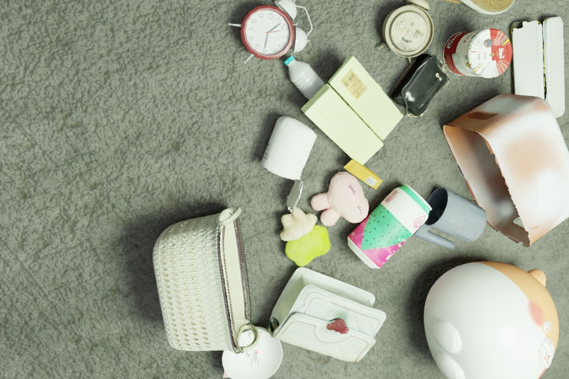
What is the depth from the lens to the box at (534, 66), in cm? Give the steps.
Opposite edges: (553, 16), (555, 117)
Actual span parallel to the image plane: about 20.9 cm
Span in the image = sqrt((555 - 553)^2 + (117 - 16)^2) = 101 px
Focal length: about 530 px
Distance = focal length * actual span / span in the image = 530 * 20.9 / 101 = 109.7 cm
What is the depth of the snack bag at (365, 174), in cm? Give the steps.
Opposite edges: (347, 163), (380, 185)
Actual span parallel to the image plane: about 7.7 cm
Span in the image = sqrt((380 - 347)^2 + (185 - 163)^2) = 40 px
Distance = focal length * actual span / span in the image = 530 * 7.7 / 40 = 102.0 cm
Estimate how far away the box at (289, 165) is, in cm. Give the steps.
Opposite edges: (309, 128), (288, 209)
Actual span parallel to the image plane: about 15.5 cm
Span in the image = sqrt((309 - 288)^2 + (209 - 128)^2) = 84 px
Distance = focal length * actual span / span in the image = 530 * 15.5 / 84 = 97.8 cm
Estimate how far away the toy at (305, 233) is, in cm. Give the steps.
Opposite edges: (293, 208), (321, 255)
Actual span parallel to the image plane: about 10.6 cm
Span in the image = sqrt((321 - 293)^2 + (255 - 208)^2) = 55 px
Distance = focal length * actual span / span in the image = 530 * 10.6 / 55 = 102.1 cm
